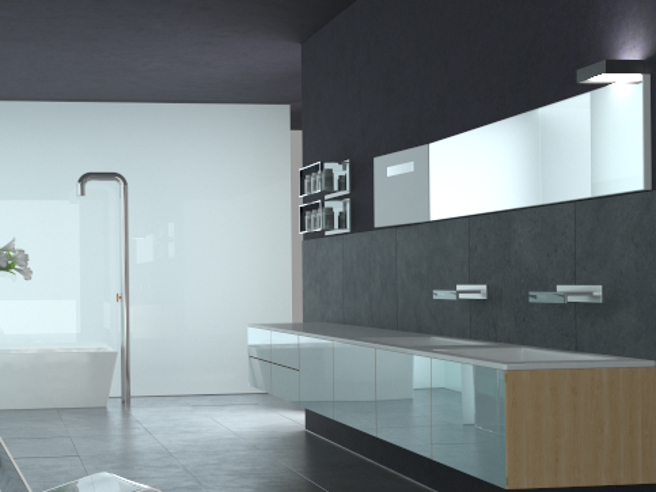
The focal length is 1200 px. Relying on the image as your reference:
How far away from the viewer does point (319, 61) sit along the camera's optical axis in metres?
11.3

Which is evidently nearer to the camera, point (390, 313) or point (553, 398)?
point (553, 398)

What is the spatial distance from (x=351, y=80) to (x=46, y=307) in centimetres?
632

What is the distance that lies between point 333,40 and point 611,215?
524 centimetres

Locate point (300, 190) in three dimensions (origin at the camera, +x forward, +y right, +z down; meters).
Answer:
(10.98, -0.25, -0.50)

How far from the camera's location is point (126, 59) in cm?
1243

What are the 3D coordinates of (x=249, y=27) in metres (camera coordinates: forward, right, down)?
(11.10, -0.73, -2.00)

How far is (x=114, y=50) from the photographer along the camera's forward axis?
1197cm

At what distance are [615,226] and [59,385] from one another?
30.0 ft

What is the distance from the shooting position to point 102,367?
45.7ft

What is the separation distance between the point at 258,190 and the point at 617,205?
9.99 meters

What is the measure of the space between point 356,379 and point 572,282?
1.74 metres

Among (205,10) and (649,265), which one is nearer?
(649,265)

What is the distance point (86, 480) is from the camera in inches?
271

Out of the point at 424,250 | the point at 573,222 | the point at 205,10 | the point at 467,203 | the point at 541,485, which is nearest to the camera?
the point at 541,485

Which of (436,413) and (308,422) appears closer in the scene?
(436,413)

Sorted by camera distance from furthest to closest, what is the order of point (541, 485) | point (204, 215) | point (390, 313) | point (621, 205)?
point (204, 215), point (390, 313), point (621, 205), point (541, 485)

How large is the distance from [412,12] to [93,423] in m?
5.80

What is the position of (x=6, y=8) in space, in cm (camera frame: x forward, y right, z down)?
(999, -271, -200)

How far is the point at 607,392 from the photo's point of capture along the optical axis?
5596mm

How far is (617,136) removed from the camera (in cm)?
597

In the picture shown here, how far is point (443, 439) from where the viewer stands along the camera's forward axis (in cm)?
619

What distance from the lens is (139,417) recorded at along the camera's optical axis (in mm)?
12848
